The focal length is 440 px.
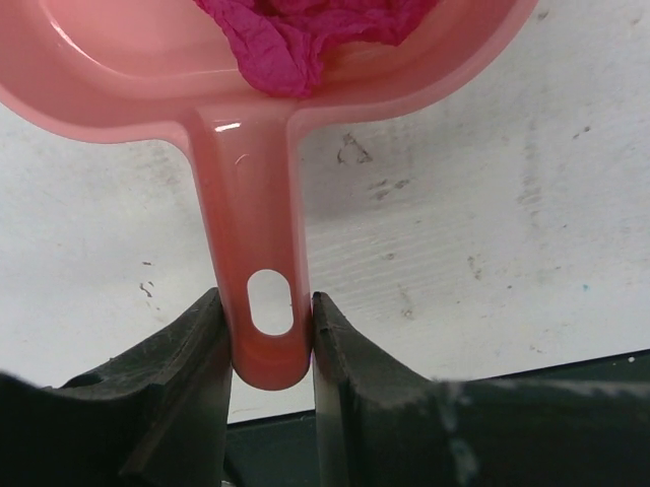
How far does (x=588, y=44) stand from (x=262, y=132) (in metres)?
0.119

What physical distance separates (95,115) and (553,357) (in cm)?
23.7

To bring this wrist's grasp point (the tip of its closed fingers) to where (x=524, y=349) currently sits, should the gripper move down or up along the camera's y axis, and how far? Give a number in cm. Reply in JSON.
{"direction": "down", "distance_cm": 3.5}

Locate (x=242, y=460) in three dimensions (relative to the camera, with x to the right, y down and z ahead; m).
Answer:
(-0.054, 0.142, 0.281)

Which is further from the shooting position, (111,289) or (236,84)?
(111,289)

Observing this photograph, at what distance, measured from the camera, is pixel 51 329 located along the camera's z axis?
0.213 meters

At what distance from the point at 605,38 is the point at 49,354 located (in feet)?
0.924

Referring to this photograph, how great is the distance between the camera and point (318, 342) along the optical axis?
10.3 centimetres

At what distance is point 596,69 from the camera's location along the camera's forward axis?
15.7 cm

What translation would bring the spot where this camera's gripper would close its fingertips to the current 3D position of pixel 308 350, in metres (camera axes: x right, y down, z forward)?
(0.014, 0.012, -0.023)

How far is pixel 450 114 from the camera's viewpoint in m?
0.163

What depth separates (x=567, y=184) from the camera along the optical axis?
18.1 centimetres

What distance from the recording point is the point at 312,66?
0.336 feet

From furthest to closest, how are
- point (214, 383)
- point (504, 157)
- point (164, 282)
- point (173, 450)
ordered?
point (164, 282) → point (504, 157) → point (214, 383) → point (173, 450)

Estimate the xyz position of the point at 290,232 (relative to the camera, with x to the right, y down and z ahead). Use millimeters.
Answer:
(-9, -3, 113)

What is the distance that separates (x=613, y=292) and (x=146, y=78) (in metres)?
0.217

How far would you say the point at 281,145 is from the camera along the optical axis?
104mm

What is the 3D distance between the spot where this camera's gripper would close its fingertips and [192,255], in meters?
0.061

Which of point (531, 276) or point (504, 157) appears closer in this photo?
point (504, 157)

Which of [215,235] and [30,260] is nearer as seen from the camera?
[215,235]

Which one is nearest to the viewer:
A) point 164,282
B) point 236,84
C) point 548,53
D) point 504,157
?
point 236,84

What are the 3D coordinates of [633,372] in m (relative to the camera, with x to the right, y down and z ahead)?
(0.163, 0.069, 0.245)

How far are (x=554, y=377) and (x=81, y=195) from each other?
9.94 inches

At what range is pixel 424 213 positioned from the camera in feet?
0.608

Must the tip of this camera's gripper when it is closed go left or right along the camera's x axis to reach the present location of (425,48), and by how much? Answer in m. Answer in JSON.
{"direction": "right", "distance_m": 0.043}

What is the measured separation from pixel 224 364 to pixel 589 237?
16.5cm

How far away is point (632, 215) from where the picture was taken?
0.190 metres
